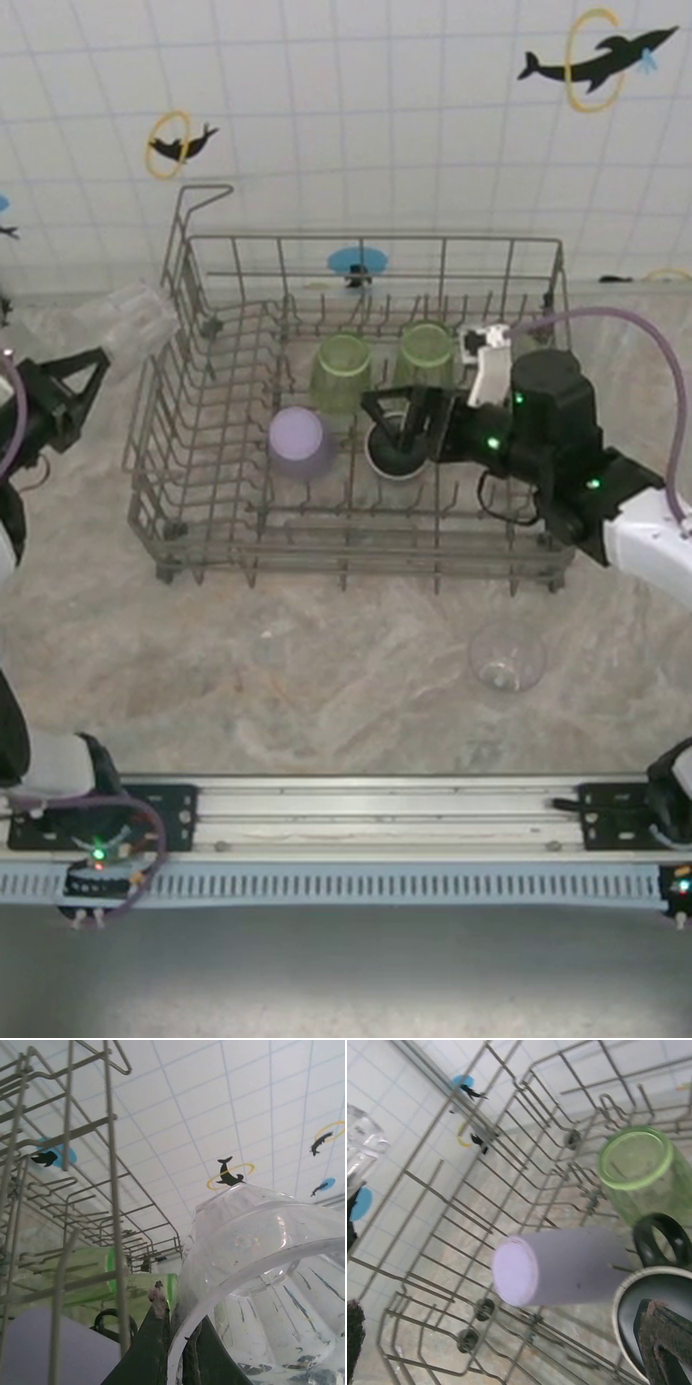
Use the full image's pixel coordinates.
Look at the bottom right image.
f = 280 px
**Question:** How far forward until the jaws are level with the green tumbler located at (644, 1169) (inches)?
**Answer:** Around 6.4 in forward.

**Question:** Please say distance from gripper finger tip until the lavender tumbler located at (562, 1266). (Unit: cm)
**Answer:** roughly 15.4 cm

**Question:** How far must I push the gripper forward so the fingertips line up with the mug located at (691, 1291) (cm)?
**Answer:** 6.0 cm ahead.

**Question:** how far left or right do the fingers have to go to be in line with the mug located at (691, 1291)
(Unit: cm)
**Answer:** 11.6 cm to the right, more or less.

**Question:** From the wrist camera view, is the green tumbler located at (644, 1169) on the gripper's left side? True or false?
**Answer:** False.

